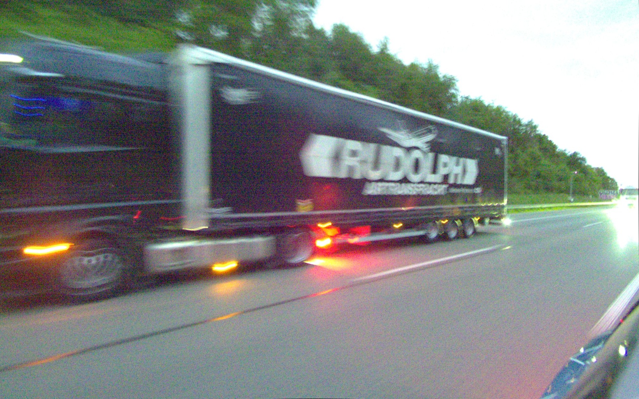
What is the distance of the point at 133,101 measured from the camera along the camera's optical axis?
16.6 feet

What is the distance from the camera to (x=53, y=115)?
620cm

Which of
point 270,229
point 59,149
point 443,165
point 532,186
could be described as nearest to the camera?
point 59,149

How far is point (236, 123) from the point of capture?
19.8ft

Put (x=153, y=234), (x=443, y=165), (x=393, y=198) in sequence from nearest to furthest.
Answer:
1. (x=153, y=234)
2. (x=393, y=198)
3. (x=443, y=165)

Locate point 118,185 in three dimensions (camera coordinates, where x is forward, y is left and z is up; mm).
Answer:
(4882, 2899, 144)

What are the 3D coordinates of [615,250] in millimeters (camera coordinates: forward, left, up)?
(9454, -8594, -1504)

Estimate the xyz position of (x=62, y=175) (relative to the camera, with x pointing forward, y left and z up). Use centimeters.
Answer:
(452, 345, 27)

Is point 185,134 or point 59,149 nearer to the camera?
point 59,149

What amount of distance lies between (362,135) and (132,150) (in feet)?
17.0

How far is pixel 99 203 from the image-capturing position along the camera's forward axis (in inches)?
188

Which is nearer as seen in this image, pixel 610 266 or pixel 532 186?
pixel 610 266

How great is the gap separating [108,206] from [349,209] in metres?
4.97

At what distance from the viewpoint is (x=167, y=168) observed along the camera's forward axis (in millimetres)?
5341

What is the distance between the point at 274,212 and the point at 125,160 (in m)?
2.73

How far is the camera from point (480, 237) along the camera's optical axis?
40.8ft

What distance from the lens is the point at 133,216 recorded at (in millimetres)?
5025

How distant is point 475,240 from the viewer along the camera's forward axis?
38.1ft

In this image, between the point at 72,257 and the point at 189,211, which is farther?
the point at 189,211

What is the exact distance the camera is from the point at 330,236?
9039 mm

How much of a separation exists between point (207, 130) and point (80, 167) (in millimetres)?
1994

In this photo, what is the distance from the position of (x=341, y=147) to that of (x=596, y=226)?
1680cm

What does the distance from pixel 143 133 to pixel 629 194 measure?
7104 cm
